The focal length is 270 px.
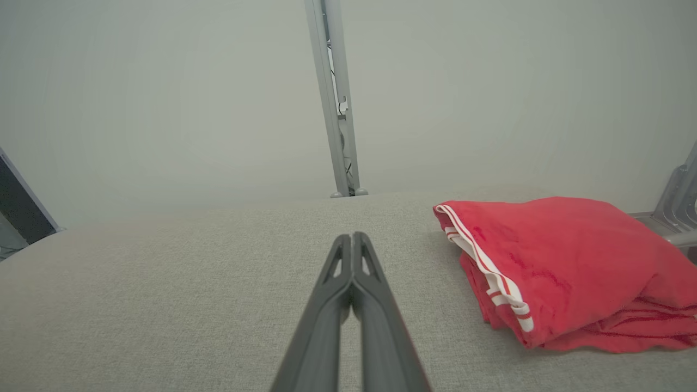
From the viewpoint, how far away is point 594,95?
0.638 metres

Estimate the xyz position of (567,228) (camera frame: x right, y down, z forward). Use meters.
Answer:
(0.209, 0.012, 0.251)

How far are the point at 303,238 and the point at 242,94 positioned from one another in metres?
0.509

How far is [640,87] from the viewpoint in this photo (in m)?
0.617

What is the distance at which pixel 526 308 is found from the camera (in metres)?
0.193

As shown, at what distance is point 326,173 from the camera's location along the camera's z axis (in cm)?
78.8

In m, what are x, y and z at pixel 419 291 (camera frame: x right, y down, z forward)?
(0.074, 0.079, 0.282)

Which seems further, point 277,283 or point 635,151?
point 635,151

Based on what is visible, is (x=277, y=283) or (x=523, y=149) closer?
(x=277, y=283)

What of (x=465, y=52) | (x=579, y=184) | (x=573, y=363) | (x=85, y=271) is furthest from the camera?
(x=579, y=184)

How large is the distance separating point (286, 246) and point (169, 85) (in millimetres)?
623

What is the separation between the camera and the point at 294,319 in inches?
10.65

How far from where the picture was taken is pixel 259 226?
1.427 feet

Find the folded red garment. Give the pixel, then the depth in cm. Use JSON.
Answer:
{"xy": [549, 267], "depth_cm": 22.2}

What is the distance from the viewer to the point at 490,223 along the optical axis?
0.279 meters

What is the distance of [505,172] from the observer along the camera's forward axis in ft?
2.473

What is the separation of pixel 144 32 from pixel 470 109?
0.826 m

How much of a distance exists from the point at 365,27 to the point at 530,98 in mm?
439
